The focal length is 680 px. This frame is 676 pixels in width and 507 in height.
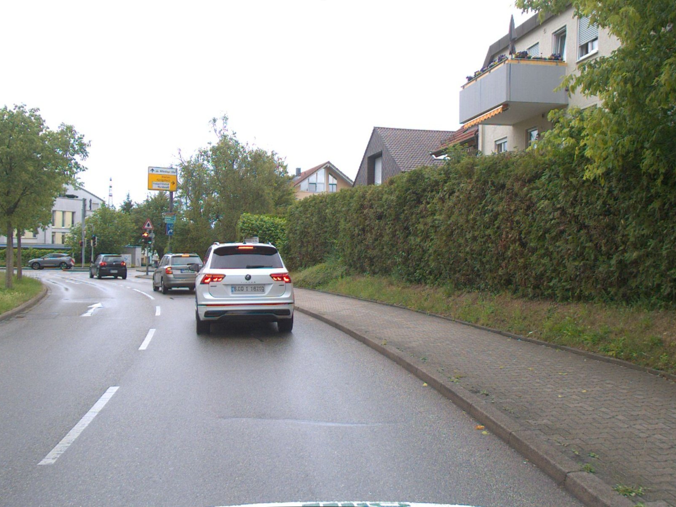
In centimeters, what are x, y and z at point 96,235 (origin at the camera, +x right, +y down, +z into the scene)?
(-2634, -191, 7361)

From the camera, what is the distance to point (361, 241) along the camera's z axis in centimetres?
2203

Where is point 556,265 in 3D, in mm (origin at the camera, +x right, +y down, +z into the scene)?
(3526, 185, 11137)

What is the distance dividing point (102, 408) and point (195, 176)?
37.7m

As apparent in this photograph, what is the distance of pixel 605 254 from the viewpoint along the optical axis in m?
9.85

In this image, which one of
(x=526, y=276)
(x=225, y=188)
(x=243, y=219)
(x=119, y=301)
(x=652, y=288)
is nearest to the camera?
(x=652, y=288)

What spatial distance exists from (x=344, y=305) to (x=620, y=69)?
10.8 meters

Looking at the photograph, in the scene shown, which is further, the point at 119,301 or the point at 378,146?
the point at 378,146

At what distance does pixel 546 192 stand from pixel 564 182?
2.42 feet

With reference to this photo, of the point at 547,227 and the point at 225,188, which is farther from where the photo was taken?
the point at 225,188

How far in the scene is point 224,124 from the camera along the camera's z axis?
1813 inches

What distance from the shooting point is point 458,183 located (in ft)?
50.1

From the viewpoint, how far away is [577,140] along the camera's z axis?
1095 cm

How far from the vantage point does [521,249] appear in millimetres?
12124

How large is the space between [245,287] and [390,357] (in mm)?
3338

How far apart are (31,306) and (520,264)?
14242mm

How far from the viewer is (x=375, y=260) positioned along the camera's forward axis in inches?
846

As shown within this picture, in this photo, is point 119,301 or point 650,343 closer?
point 650,343

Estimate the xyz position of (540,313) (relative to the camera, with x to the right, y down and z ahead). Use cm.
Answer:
(332, 93, 1131)

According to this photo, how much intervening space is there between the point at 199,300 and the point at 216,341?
1847 mm

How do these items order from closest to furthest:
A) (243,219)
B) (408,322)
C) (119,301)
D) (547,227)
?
(547,227) → (408,322) → (119,301) → (243,219)

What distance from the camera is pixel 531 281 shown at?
12.1 metres

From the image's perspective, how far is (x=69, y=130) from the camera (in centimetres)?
2257
